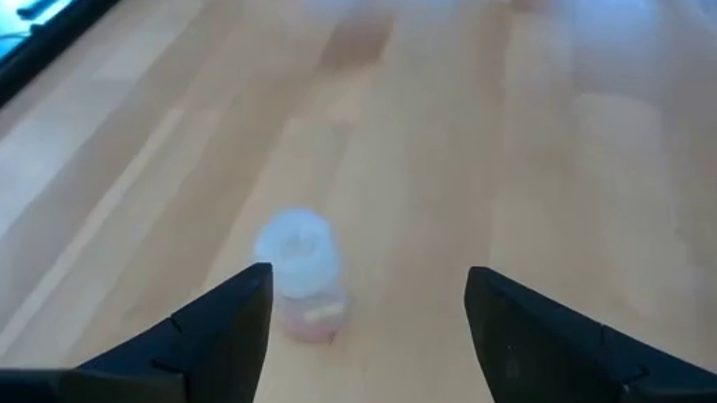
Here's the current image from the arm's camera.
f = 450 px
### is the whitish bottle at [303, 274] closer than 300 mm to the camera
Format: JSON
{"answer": true}

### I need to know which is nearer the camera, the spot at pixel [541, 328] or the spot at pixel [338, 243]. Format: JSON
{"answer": "spot at pixel [541, 328]"}

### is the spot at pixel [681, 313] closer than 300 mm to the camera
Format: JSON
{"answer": true}

